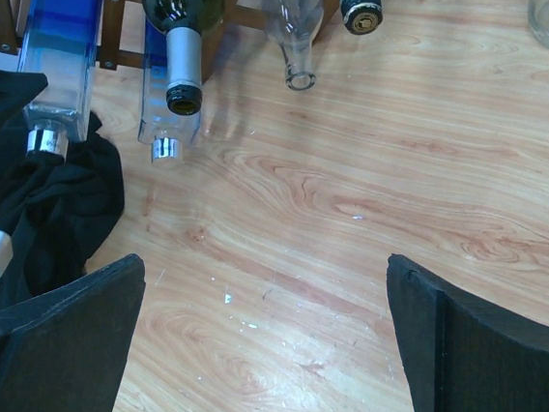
Between the surface at (298, 37) and the surface at (241, 209), the lens is nearest to the surface at (298, 37).
The estimated depth of the surface at (357, 1) from the camera is 29.1 centimetres.
Seen from the camera, the surface at (296, 224) lies at a depth of 43.5 centimetres.
